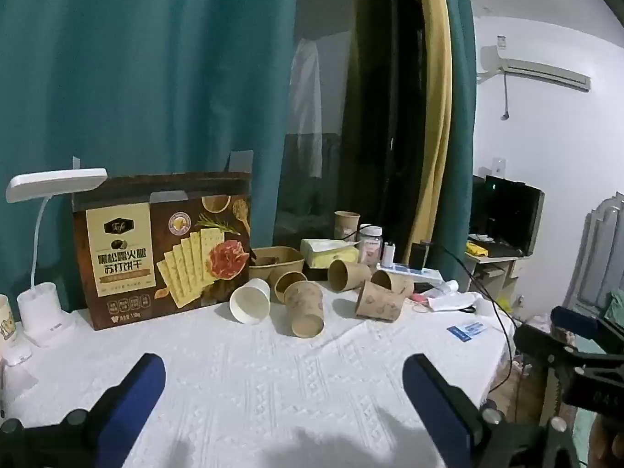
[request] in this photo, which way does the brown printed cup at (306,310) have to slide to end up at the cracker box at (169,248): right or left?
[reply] Left.
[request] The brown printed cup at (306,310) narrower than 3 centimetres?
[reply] No.
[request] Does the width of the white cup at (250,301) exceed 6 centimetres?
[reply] Yes.
